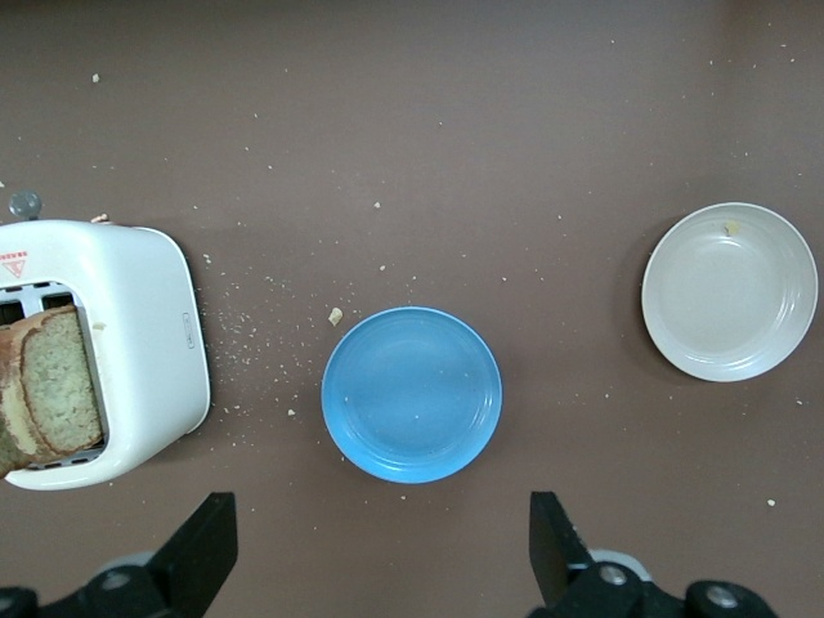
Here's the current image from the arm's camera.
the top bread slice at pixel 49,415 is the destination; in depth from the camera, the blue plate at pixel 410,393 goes closer
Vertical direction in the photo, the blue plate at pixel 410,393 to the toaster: up.
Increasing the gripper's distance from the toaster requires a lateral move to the right.
